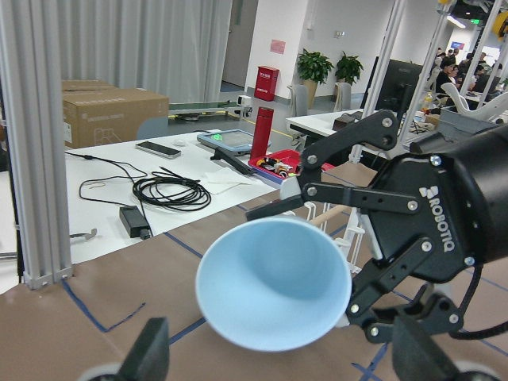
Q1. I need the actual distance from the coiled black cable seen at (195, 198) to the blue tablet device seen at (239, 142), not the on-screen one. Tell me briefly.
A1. Approximately 542 mm.

